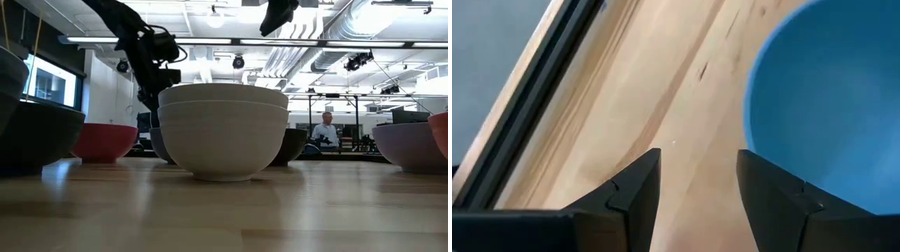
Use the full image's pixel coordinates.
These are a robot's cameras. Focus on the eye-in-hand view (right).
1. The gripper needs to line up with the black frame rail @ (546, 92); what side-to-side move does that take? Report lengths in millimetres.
I need to move sideways to line up with the black frame rail @ (546, 92), and the move is 124 mm to the left.
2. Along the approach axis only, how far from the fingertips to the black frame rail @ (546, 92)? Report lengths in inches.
Only counting the approach direction, the black frame rail @ (546, 92) is forward of the fingertip plane by 4.4 in.
